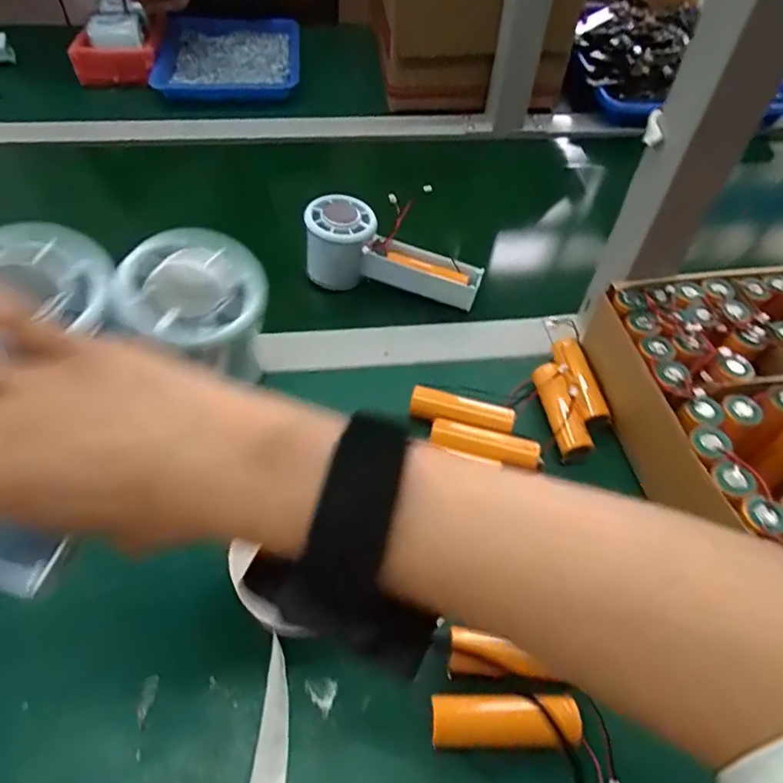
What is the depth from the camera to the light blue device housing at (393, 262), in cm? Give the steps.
Opposite edges: (306, 242), (484, 270)
Actual size across the view: about 15.0 cm
Apparent size = sqrt((484 - 306)^2 + (270 - 242)^2) = 180 px
Focal length: about 550 px
Distance = focal length * actual size / apparent size = 550 * 15.0 / 180 = 45.8 cm
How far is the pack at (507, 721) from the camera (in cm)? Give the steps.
Opposite edges: (432, 722), (582, 722)
Actual size across the view: about 7.5 cm
Apparent size = 582 - 432 = 150 px
Distance = focal length * actual size / apparent size = 550 * 7.5 / 150 = 27.5 cm
